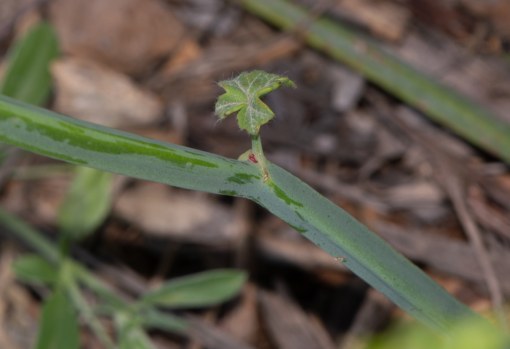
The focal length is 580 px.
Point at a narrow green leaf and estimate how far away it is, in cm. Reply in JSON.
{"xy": [198, 289], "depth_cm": 23.5}
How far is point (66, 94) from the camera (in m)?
0.300
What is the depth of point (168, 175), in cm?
14.1
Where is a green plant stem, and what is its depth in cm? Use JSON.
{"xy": [260, 156], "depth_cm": 14.6}
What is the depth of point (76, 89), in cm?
29.9
